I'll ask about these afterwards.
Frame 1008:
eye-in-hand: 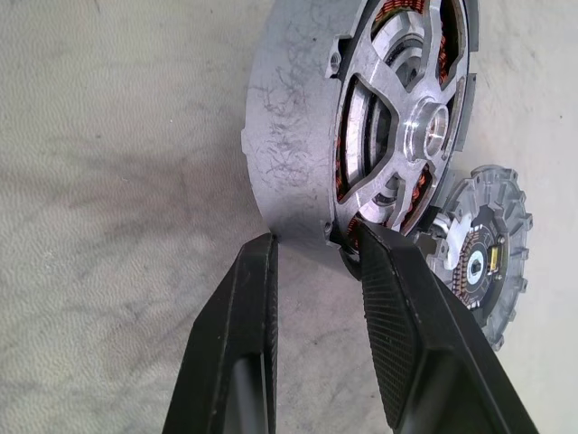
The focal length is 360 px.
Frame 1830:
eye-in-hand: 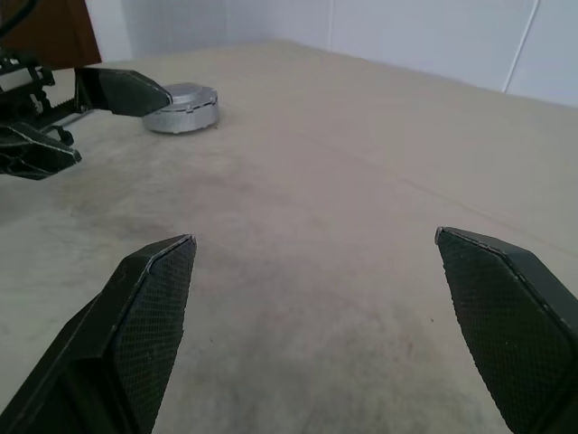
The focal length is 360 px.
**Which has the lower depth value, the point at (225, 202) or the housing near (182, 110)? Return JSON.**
{"value": "point at (225, 202)"}

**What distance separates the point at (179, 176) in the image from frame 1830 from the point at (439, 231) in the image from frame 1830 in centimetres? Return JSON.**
{"value_cm": 25.3}

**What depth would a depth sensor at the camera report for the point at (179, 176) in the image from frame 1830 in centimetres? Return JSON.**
{"value_cm": 31.2}

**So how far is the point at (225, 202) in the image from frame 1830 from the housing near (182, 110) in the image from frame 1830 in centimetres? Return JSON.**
{"value_cm": 14.8}

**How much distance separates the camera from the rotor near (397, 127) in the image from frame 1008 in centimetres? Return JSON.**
{"value_cm": 9.4}

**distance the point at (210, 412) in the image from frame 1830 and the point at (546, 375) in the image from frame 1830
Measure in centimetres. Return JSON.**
{"value_cm": 12.9}

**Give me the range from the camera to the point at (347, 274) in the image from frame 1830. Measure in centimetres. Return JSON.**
{"value_cm": 21.9}

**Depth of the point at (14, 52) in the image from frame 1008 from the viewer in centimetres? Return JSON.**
{"value_cm": 7.9}

